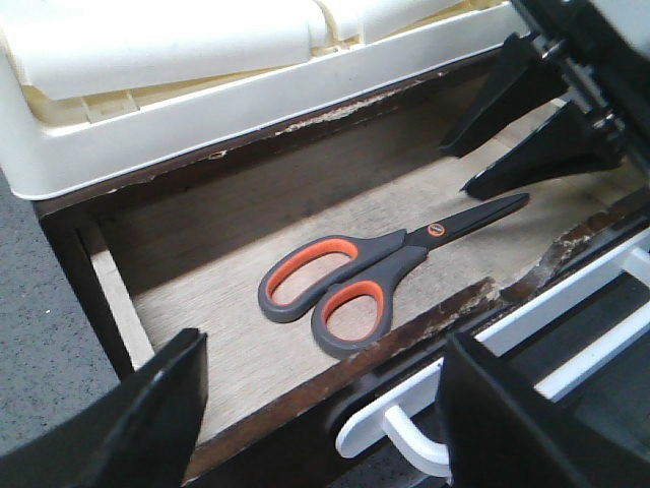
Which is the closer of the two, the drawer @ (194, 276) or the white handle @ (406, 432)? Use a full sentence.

Looking at the drawer @ (194, 276) and the white handle @ (406, 432), the camera sits closer to the white handle.

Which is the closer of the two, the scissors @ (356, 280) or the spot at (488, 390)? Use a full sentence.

Looking at the scissors @ (356, 280) and the spot at (488, 390), the camera sits closer to the spot at (488, 390).

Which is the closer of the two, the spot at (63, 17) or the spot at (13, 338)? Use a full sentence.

Looking at the spot at (63, 17) and the spot at (13, 338), the camera sits closer to the spot at (63, 17).

